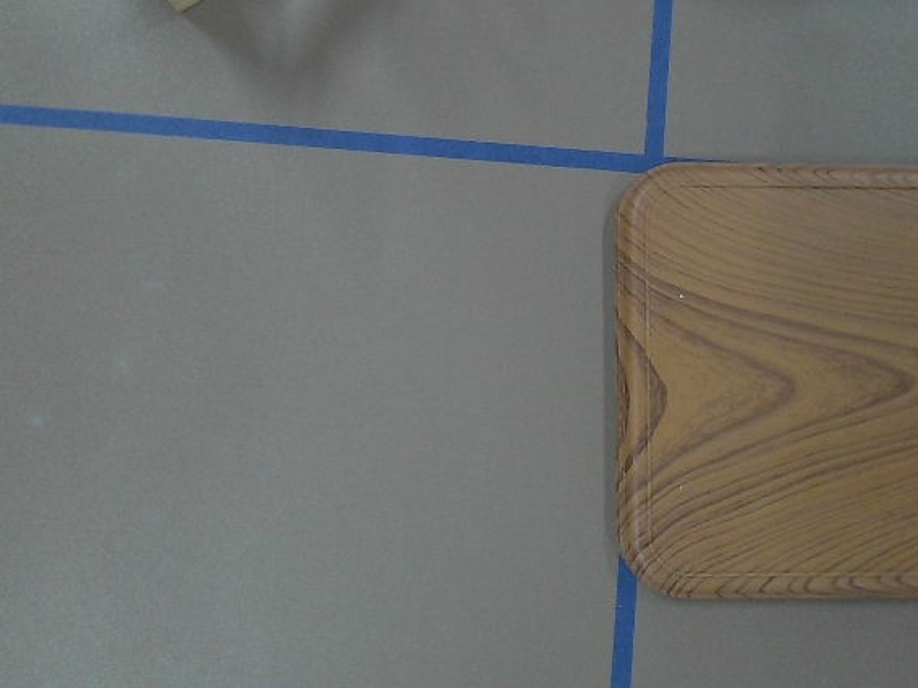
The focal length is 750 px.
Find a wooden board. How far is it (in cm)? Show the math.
Location: (829, 322)
Endpoints: (826, 167), (826, 594)
Size in pixels = 594 - 167 = 427 px
Actual size ~ 21.2 cm
Depth = focal length * actual size / size in pixels = 750 * 21.2 / 427 = 37.2 cm
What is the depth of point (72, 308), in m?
0.384
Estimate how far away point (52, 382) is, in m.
0.381
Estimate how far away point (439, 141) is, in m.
0.395
